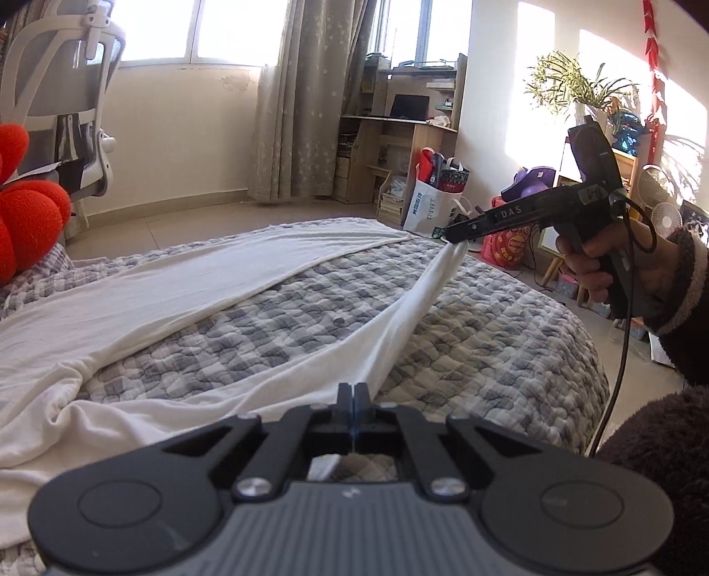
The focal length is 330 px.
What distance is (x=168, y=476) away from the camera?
5.6cm

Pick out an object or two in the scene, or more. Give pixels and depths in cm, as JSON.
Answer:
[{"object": "white garment", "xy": [186, 283], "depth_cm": 32.7}]

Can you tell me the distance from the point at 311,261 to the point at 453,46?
244.7 cm

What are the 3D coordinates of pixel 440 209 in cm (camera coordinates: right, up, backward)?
(54.1, 61.4, -187.3)

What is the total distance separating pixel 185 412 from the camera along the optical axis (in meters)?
0.182

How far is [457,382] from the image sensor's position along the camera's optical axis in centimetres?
23.6

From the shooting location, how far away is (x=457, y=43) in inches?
67.41

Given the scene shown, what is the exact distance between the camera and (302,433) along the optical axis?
8.4 cm

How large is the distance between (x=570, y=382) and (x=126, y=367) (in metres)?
0.383

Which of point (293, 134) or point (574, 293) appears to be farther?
point (293, 134)

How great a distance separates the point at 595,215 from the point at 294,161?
233.6 centimetres

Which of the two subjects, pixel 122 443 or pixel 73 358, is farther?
pixel 73 358

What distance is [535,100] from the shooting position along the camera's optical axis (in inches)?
47.69

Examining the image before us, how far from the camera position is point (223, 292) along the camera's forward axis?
0.317 meters

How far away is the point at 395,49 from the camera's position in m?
2.145

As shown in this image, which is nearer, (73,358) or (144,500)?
(144,500)

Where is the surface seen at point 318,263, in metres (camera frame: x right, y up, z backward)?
(-0.039, 0.060, -0.402)

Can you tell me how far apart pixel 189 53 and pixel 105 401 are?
241.1 centimetres
